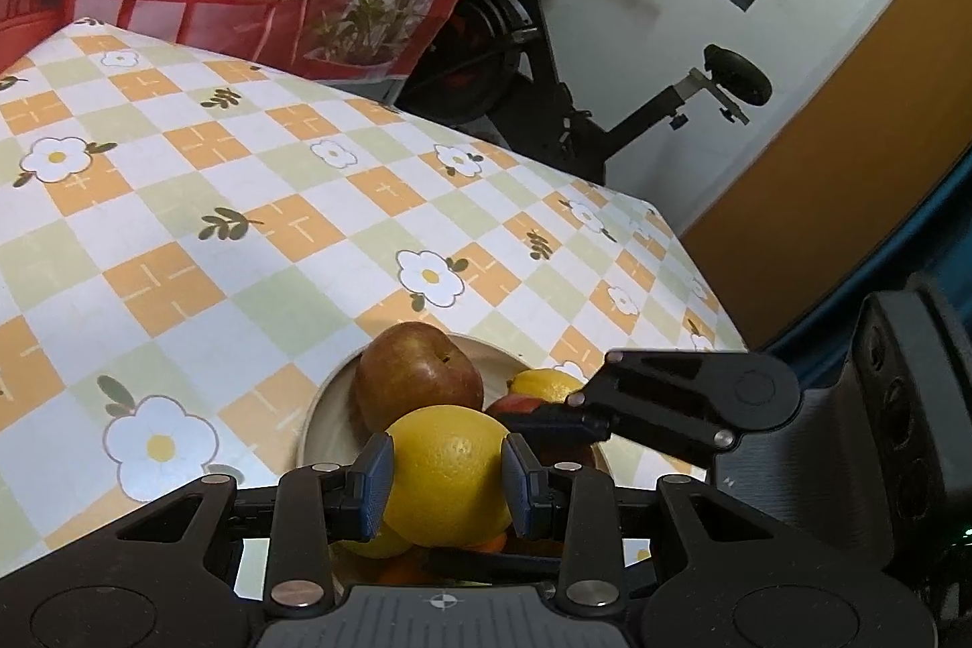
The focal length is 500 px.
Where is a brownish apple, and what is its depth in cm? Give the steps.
Location: (411, 369)
Edge pixels: (353, 385), (468, 360)
Apparent span = √((468 − 353)² + (385 − 360)²) = 118 px
True span ≈ 5.8 cm
Depth = focal length × true span / apparent span = 500 × 5.8 / 118 = 24.6 cm
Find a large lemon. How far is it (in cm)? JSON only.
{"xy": [445, 499], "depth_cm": 14.9}
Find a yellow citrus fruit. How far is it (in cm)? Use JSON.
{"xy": [545, 384], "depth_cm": 27.7}
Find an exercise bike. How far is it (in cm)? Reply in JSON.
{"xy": [467, 78], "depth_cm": 134.4}
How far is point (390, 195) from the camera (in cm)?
41.0
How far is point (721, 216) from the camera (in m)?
0.906
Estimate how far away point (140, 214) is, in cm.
26.9
